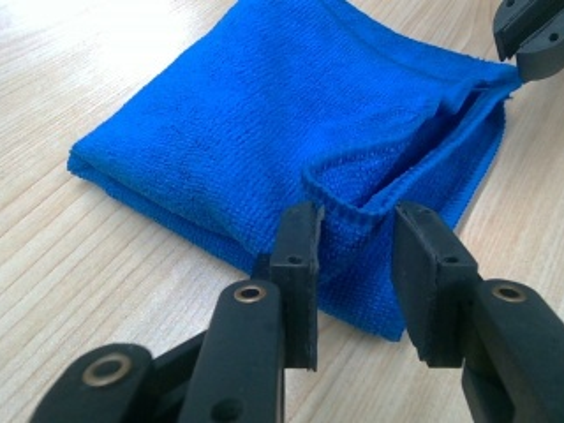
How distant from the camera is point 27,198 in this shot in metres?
0.170

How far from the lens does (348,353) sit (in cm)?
13.2

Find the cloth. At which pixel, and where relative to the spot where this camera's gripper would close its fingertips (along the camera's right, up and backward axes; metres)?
[295, 115], offset (-0.014, 0.049, -0.054)

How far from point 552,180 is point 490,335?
0.146m

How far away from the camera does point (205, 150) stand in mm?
147

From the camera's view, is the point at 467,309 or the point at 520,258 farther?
the point at 520,258

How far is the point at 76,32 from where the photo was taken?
22.6 cm

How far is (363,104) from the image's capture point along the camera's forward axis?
6.92 inches

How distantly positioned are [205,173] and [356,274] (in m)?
0.065

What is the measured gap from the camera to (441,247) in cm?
7.6

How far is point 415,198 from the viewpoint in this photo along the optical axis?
133 mm

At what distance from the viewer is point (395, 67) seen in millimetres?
190

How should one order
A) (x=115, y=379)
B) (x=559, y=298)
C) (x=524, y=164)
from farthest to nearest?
(x=524, y=164) > (x=559, y=298) > (x=115, y=379)

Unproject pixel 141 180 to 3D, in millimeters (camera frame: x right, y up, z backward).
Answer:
(-52, 12, -149)

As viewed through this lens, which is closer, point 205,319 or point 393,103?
point 205,319

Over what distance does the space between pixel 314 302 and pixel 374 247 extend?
0.171 feet

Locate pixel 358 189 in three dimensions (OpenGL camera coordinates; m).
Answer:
(0.026, 0.007, -0.125)

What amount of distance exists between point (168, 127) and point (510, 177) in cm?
15.1
